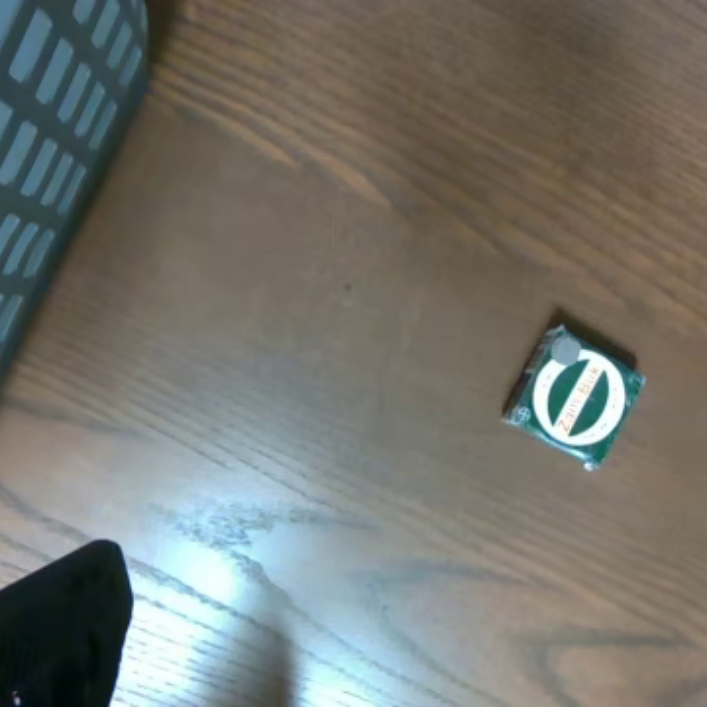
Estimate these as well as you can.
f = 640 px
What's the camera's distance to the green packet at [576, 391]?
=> 0.377m
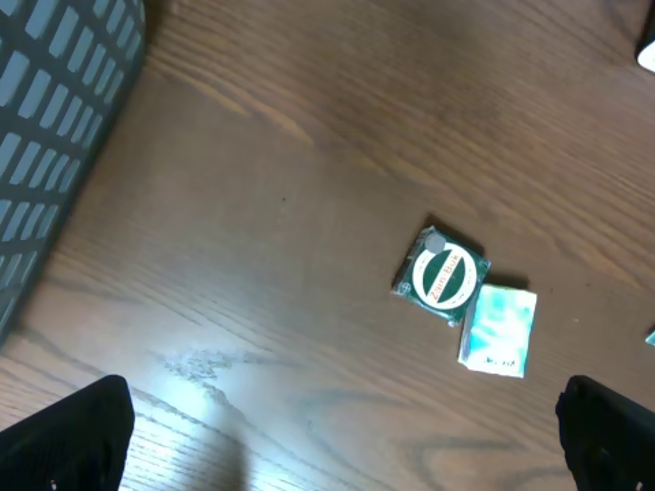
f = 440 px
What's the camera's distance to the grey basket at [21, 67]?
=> 0.213m
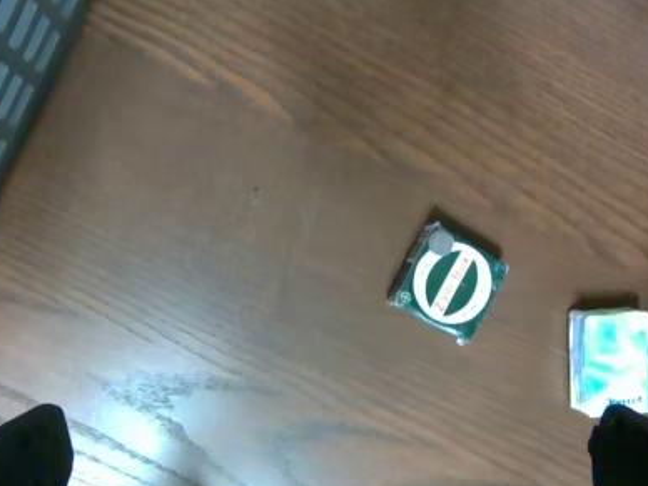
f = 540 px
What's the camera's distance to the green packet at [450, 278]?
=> 0.377m
